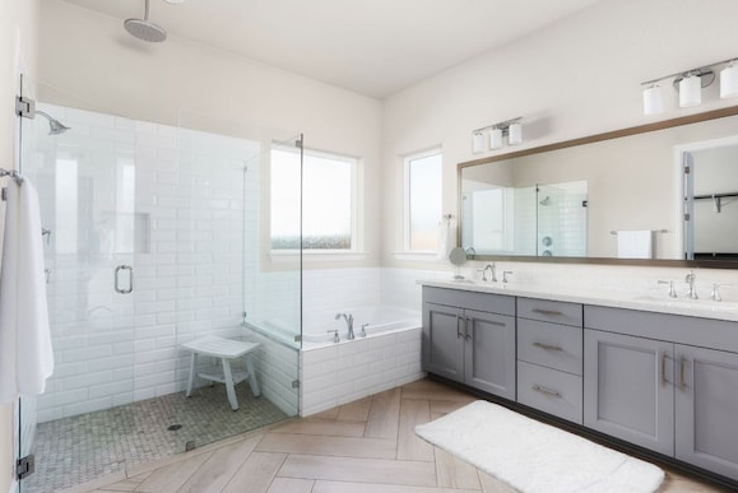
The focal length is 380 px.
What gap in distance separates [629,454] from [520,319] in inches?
35.3

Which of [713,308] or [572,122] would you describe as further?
[572,122]

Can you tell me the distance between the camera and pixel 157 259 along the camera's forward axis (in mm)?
2894

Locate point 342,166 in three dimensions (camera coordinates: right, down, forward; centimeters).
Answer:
(-29, -89, 416)

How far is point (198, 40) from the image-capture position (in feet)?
10.0

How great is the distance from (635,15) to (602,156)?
35.3 inches

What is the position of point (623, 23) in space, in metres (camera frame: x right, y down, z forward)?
(1.68, -1.47, 2.44)

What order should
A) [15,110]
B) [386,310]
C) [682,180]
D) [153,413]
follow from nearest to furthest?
1. [15,110]
2. [682,180]
3. [153,413]
4. [386,310]

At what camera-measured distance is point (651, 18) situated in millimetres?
2319

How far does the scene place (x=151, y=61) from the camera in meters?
2.89

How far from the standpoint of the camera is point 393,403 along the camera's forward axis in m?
2.80

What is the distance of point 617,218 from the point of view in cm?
249

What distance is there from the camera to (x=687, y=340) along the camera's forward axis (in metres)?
1.84

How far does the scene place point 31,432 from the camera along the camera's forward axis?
7.19ft

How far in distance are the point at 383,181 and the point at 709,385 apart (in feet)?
10.6

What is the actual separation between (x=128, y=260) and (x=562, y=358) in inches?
117

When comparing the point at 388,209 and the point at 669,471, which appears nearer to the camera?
the point at 669,471

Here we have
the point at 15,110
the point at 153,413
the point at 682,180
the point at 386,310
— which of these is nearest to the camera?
the point at 15,110

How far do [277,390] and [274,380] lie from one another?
0.07 meters

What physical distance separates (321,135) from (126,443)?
2944mm

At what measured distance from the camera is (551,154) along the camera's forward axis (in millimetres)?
2839

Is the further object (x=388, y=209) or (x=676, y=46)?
(x=388, y=209)

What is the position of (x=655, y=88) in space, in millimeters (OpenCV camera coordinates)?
(1719, -948, 2217)
